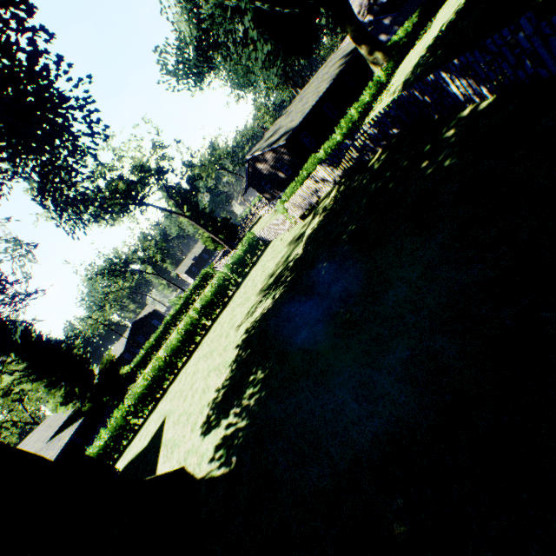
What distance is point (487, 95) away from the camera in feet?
21.9

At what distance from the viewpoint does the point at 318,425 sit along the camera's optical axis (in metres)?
6.00

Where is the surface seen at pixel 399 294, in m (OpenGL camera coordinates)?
(2.73, -0.36, -6.27)

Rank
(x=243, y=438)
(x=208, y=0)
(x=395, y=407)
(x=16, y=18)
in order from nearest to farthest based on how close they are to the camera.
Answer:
1. (x=395, y=407)
2. (x=243, y=438)
3. (x=16, y=18)
4. (x=208, y=0)

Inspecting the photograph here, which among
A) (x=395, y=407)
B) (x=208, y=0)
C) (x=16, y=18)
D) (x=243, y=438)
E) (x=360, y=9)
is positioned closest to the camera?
(x=395, y=407)

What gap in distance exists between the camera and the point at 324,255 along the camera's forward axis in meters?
10.9

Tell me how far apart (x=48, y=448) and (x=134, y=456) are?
14.4ft

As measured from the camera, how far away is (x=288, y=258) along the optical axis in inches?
650

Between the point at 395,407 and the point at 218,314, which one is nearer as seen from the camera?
the point at 395,407

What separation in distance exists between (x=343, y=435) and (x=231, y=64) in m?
32.7

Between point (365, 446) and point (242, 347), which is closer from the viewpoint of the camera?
point (365, 446)

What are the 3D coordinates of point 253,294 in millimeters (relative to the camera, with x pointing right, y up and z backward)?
(-1603, -1041, -18000)

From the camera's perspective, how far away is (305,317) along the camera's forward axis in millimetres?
9789

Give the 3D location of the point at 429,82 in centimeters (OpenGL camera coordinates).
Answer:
(419, 541, -768)

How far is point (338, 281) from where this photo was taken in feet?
29.2

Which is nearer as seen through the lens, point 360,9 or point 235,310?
point 235,310

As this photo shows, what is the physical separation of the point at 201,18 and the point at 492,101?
2245 cm

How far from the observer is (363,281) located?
25.0ft

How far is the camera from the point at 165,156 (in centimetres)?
3731

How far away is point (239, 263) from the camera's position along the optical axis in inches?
953

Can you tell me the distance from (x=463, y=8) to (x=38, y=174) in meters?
20.6

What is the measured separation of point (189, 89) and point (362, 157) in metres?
19.0

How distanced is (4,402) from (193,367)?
172 ft
